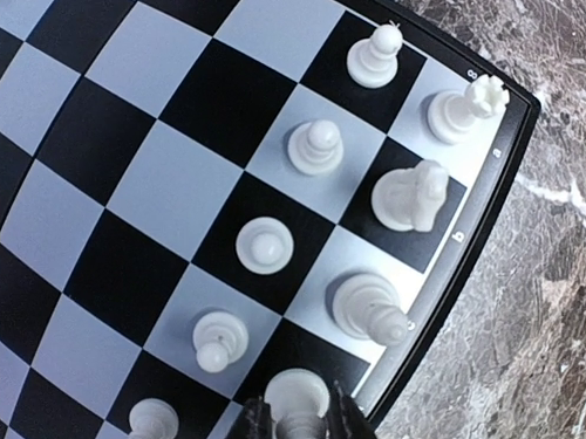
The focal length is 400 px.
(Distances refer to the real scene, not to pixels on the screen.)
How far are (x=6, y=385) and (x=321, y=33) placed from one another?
0.164 meters

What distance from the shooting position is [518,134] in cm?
12.2

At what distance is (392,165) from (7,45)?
0.144m

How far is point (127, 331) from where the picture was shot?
113mm

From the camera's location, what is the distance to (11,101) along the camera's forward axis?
112mm

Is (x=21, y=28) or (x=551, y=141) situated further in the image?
(x=551, y=141)

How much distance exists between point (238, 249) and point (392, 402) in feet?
0.229

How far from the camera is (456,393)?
0.446 ft

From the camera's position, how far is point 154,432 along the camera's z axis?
0.106 m

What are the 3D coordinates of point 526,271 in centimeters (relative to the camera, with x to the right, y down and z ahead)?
(9.1, 2.1, 13.8)

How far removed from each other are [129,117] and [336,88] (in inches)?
2.56

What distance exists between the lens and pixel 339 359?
0.117 meters

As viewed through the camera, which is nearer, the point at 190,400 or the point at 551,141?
the point at 190,400

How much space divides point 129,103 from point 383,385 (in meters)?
0.119

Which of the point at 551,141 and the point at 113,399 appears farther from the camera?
the point at 551,141

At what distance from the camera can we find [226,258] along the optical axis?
0.379 ft

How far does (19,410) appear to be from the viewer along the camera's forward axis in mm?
111

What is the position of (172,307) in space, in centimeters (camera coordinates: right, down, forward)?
(-3.6, 2.6, 11.4)

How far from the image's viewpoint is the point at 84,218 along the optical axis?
11.3cm

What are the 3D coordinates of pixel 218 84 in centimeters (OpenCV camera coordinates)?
(-2.3, -4.1, 11.7)

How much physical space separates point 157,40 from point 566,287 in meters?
0.181
